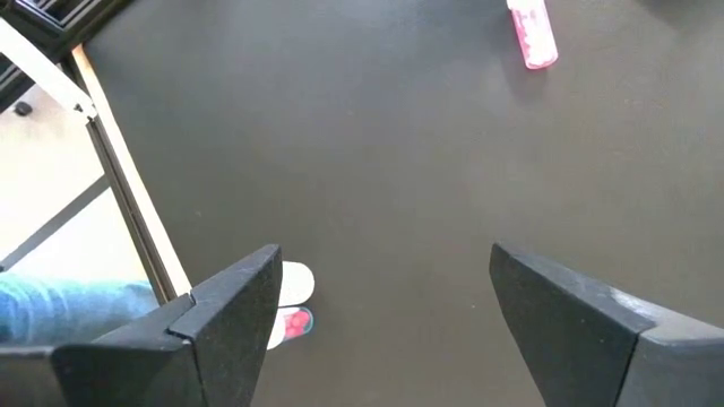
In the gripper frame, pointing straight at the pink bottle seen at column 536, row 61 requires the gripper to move up.
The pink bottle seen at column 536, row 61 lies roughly 9.5 inches from the fingertips.
